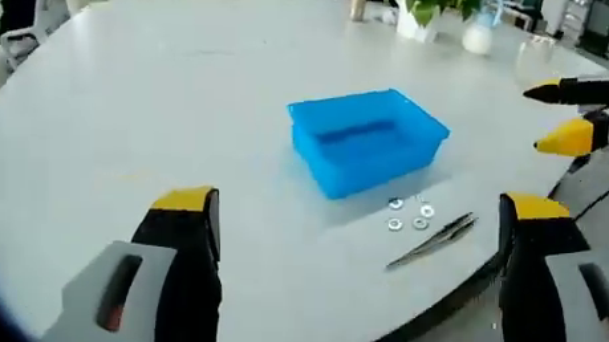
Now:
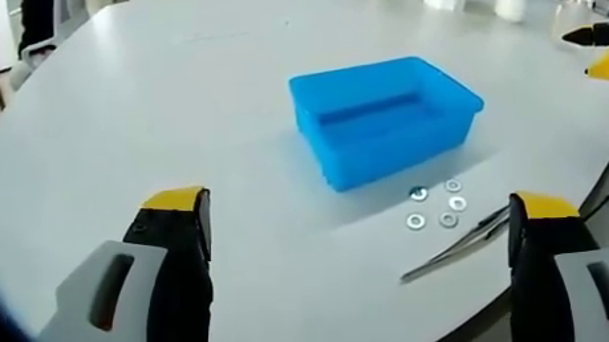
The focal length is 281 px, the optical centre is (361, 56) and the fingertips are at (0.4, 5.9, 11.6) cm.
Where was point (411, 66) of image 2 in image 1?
[390, 98]
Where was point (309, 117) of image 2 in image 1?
[307, 137]
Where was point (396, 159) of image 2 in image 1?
[378, 175]
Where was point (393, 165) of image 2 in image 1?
[375, 179]
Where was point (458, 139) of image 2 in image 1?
[427, 161]
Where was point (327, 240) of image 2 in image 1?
[320, 238]
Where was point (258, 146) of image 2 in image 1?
[253, 158]
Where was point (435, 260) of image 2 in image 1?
[411, 254]
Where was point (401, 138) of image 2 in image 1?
[384, 158]
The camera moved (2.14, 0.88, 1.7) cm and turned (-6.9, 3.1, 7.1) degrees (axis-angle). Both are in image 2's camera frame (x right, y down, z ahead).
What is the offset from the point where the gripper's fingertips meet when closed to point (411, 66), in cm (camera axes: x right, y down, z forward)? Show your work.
Same point in image 1: (390, 98)
Lens distortion: too large to triangulate
Estimated depth ≈ 35.4 cm
Right of the camera ≈ 6.5 cm
Down from the camera ≈ 1.3 cm
Offset = (right, down, depth) - fingertips = (6.5, 1.3, 35.4) - (0.4, 5.9, 11.6) = (6.1, -4.6, 23.8) cm
Would the fingertips close on that exact spot? no
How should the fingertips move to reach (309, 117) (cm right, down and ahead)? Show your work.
Same point in image 1: (307, 137)
Lens distortion: small
With the camera's turn undone = (307, 137) rotated by (6.9, -3.1, -7.1) degrees = (301, 109)
Parallax in x = 301 - 309 = -8 px, too small to triangulate
Estimated depth ≈ 23.8 cm
Right of the camera ≈ -4.5 cm
Down from the camera ≈ 5.3 cm
Offset = (right, down, depth) - fingertips = (-4.5, 5.3, 23.8) - (0.4, 5.9, 11.6) = (-4.9, -0.6, 12.2) cm
Would the fingertips close on that exact spot? no
